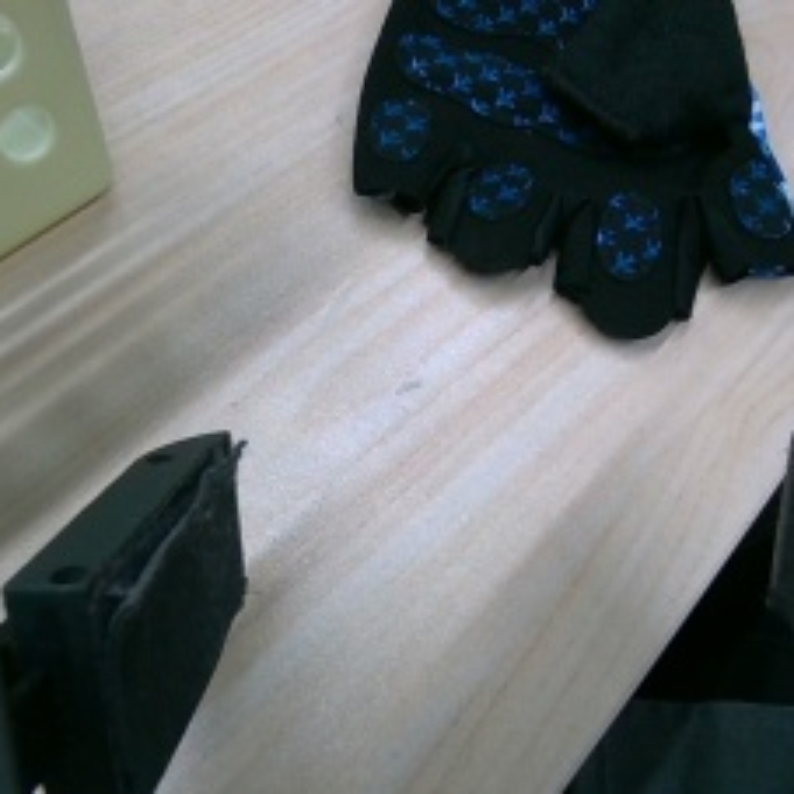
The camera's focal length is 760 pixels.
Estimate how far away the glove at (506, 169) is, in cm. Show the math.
Real size ≈ 8.5 cm
Edges: (355, 169), (778, 169)
Size in the image = 778 - 355 = 423 px
Depth = focal length * real size / size in the image = 760 * 8.5 / 423 = 15.3 cm
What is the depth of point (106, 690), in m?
0.062
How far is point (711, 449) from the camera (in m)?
0.133
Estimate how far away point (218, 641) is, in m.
0.100
